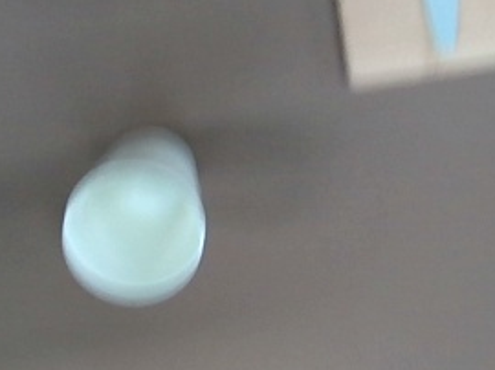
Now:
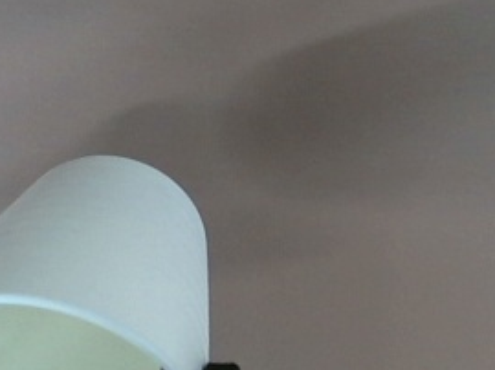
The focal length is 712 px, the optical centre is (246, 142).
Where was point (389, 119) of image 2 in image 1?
[107, 96]
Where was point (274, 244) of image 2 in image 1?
[30, 166]
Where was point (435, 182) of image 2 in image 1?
[131, 138]
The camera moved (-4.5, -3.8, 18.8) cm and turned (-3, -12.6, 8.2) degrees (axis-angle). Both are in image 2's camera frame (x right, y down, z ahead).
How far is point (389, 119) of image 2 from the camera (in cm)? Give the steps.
Same point in image 1: (107, 96)
Lens distortion: small
Corrected for the turn = (107, 96) rotated by (3, 12.6, -8.2) degrees = (257, 69)
Disparity in x = 257 - 389 = -132 px
Pixels from centre = 257 - 246 = 11 px
Depth = (focal length × move right - pixels from centre × move ahead) / disparity = (712 × (-4.5) - 11 × 18.8) / (-132) = (-3204 - 206.8) / (-132) = -3410.8 / (-132) = 25.8 cm
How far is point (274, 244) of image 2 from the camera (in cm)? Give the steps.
Same point in image 1: (30, 166)
Lens distortion: small
Corrected for the turn = (30, 166) rotated by (3, 12.6, -8.2) degrees = (195, 147)
Disparity in y = 147 - 244 = -97 px
Pixels from centre = 147 - 142 = 5 px
Depth = (focal length × move down - pixels from centre × move ahead) / disparity = (712 × (-3.8) - 5 × 18.8) / (-97) = (-2705.6 - 94) / (-97) = -2799.6 / (-97) = 28.9 cm
